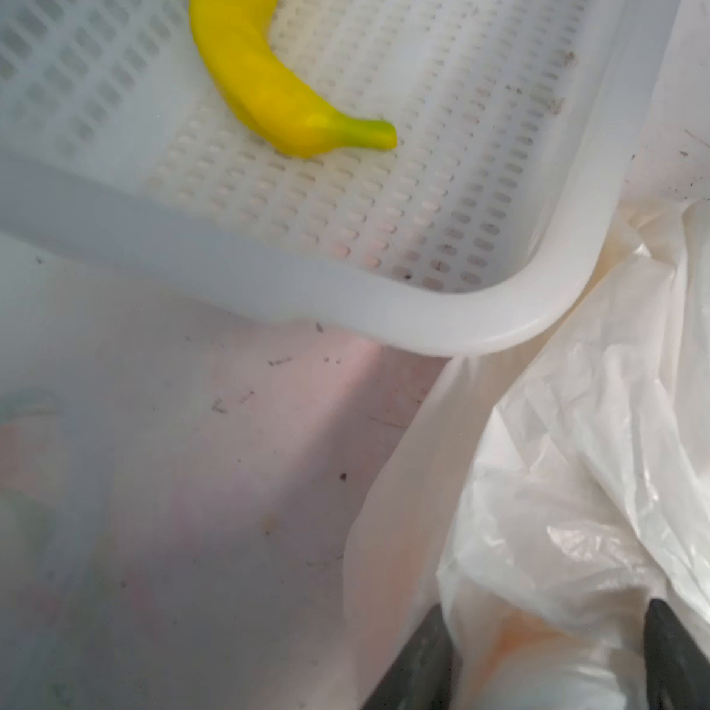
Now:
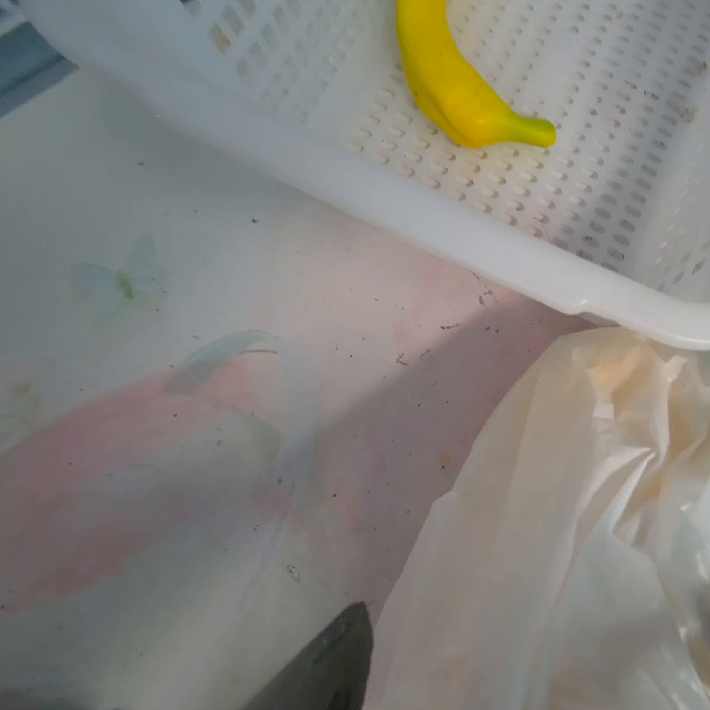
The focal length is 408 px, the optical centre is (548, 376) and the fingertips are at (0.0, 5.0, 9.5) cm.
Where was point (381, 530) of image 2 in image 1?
[183, 623]
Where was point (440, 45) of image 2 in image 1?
[241, 44]
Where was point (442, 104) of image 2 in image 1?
[249, 109]
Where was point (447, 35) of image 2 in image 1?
[258, 35]
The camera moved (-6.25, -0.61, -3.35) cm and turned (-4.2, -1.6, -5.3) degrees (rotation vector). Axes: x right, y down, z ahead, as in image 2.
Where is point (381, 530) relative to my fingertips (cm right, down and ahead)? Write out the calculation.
Same point in image 1: (183, 623)
Lens distortion: small
Corrected for the turn = (183, 623) rotated by (4.2, 1.6, 5.3) degrees = (197, 547)
Shift in x = 197 - 381 = -184 px
Pixels from centre = 197 - 548 = -351 px
Depth = (focal length * move right - pixels from centre * move ahead) / shift = (408 * (-6.25) - (-351) * (-3.35)) / (-184) = (-2550 - 1175.85) / (-184) = -3725.85 / (-184) = 20.2 cm
Right of the camera: about -8.3 cm
Down from the camera: about 7.1 cm
Offset = (right, down, depth) - fingertips = (-8.3, 7.1, 20.2) - (0.0, 5.0, 9.5) = (-8.3, 2.1, 10.7) cm
Would the fingertips close on that exact spot? no
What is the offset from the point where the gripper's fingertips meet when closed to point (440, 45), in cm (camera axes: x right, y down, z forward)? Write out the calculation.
Same point in image 1: (241, 44)
Lens distortion: small
Corrected for the turn = (241, 44) rotated by (4.2, 1.6, 5.3) degrees = (273, -30)
Shift in x = 273 - 440 = -167 px
Pixels from centre = 273 - 548 = -275 px
Depth = (focal length * move right - pixels from centre * move ahead) / shift = (408 * (-6.25) - (-275) * (-3.35)) / (-167) = (-2550 - 921.25) / (-167) = -3471.25 / (-167) = 20.8 cm
Right of the camera: about -5.5 cm
Down from the camera: about -15.9 cm
Offset = (right, down, depth) - fingertips = (-5.5, -15.9, 20.8) - (0.0, 5.0, 9.5) = (-5.5, -20.9, 11.3) cm
Would the fingertips close on that exact spot? no
